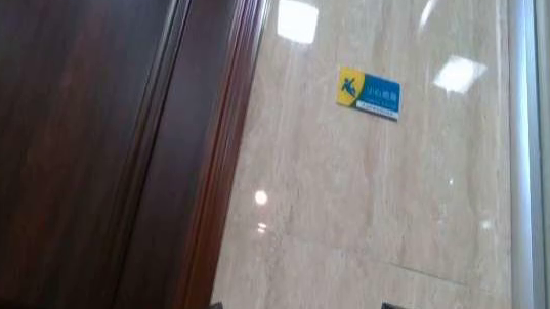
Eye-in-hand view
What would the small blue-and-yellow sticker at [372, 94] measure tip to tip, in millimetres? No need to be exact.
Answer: 122 millimeters
